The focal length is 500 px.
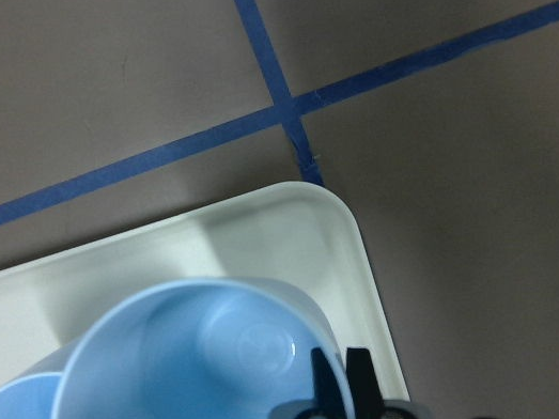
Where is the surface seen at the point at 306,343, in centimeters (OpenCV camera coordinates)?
(1.3, 6.3, 23.5)

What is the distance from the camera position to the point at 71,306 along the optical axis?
27.4 centimetres

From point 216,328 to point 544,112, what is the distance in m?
0.204

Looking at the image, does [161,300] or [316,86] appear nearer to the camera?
[161,300]

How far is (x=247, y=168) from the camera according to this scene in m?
0.265

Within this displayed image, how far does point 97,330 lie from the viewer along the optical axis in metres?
0.157

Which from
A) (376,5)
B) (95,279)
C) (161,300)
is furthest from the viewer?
(95,279)

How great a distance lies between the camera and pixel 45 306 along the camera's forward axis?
0.900 ft

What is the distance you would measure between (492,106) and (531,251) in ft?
0.275

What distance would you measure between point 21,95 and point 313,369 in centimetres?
21.2

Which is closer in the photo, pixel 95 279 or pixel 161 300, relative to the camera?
pixel 161 300

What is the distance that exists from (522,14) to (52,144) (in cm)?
25.4

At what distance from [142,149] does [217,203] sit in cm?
4.8

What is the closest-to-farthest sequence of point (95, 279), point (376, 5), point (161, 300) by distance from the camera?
point (161, 300) < point (376, 5) < point (95, 279)

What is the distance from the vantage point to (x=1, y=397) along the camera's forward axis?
197 millimetres

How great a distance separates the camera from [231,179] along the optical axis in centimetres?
26.6

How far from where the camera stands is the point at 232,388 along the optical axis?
23.7 cm

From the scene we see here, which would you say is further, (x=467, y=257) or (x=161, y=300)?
(x=467, y=257)

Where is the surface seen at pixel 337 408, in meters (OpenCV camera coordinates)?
(0.014, 0.049, 0.121)

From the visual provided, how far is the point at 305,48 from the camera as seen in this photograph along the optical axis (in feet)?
0.837

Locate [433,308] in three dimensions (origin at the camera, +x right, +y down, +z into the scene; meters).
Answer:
(0.086, 0.055, 0.275)

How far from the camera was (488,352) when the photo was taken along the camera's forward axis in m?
0.279

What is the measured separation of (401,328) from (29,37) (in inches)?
9.85
